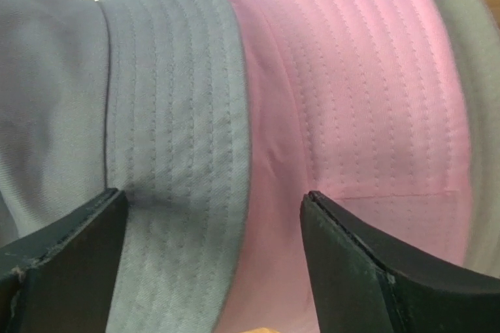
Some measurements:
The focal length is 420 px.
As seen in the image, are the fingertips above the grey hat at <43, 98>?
no
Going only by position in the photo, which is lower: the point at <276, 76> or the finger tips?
the finger tips
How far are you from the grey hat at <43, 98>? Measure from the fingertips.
0.067 m
